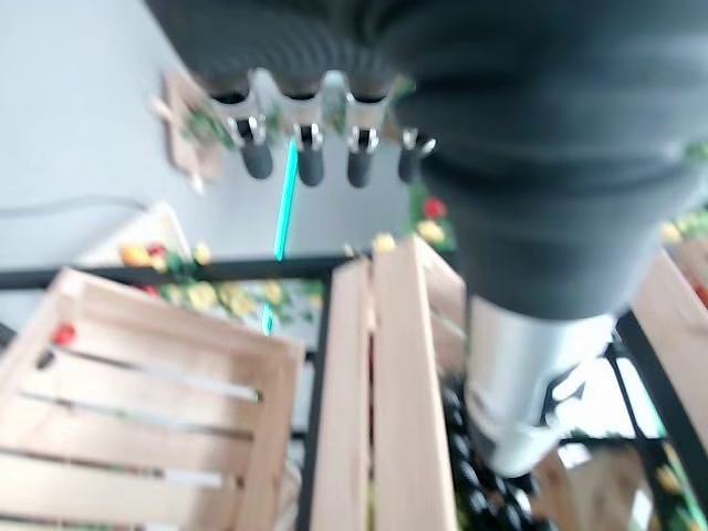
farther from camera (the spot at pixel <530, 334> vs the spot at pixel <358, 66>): the spot at pixel <530, 334>
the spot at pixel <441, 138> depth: 7.0 centimeters
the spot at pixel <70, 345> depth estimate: 54.5 centimeters
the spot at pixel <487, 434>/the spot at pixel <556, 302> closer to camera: the spot at pixel <556, 302>
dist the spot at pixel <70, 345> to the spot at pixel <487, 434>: 63.7 centimeters
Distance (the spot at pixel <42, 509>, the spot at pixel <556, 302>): 66.3 centimeters
